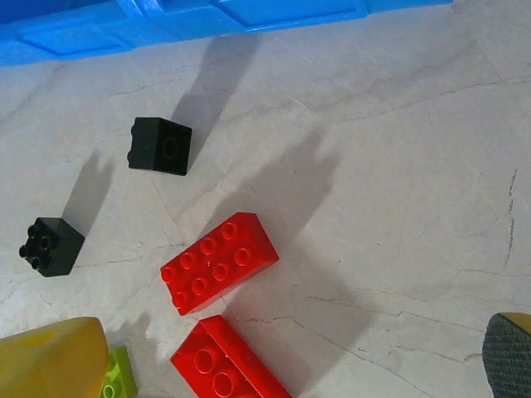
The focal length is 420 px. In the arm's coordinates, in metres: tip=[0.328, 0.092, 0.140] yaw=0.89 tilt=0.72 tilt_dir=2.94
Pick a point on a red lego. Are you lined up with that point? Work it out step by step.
Red lego: pixel (238, 389)
Where the gripper would land if lowered straight down: (393, 288)
Gap right in the image: about -0.079 m
Gap up in the image: about -0.051 m
Image right, in the arm's axes = (cos(yaw), sin(yaw)) = (cos(0.89), sin(0.89)) = (0.629, 0.777)
Image up, in the arm's axes = (-sin(yaw), cos(yaw)) = (-0.777, 0.629)
Move = gap right * image right + gap up * image up = -0.079 * (0.629, 0.777) + (-0.051) * (-0.777, 0.629) = (-0.010, -0.093) m
Target = tip + move = (0.328, 0.092) + (-0.010, -0.093) = (0.318, -0.001) m
Distance to move = sqrt((-0.010)^2 + (-0.093)^2) = 0.094 m
Lined up (within 0.02 m)? 0.094 >= 0.02, so no
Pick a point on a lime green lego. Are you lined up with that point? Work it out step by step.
Lime green lego: pixel (119, 386)
Where the gripper would land if lowered straight down: (393, 288)
Gap right in the image: about -0.173 m
Gap up in the image: about -0.063 m
Image right, in the arm's axes = (cos(yaw), sin(yaw)) = (cos(0.89), sin(0.89)) = (0.629, 0.777)
Image up, in the arm's axes = (-sin(yaw), cos(yaw)) = (-0.777, 0.629)
Move = gap right * image right + gap up * image up = -0.173 * (0.629, 0.777) + (-0.063) * (-0.777, 0.629) = (-0.060, -0.174) m
Target = tip + move = (0.328, 0.092) + (-0.060, -0.174) = (0.268, -0.082) m
Distance to move = sqrt((-0.060)^2 + (-0.174)^2) = 0.184 m
Lined up (within 0.02 m)? 0.184 >= 0.02, so no
